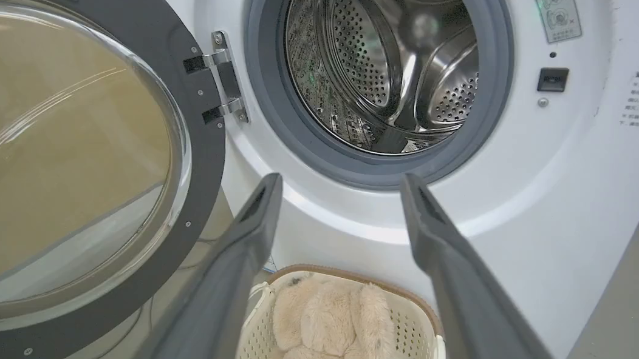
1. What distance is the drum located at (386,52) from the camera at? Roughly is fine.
Approximately 67 centimetres.
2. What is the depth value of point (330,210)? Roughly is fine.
Approximately 50 centimetres.
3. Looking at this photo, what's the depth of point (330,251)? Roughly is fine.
Approximately 53 centimetres.
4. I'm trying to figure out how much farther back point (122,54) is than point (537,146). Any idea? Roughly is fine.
Approximately 5 centimetres.
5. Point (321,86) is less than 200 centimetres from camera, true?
Yes.
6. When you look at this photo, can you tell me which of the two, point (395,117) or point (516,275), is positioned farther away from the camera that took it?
Point (395,117).
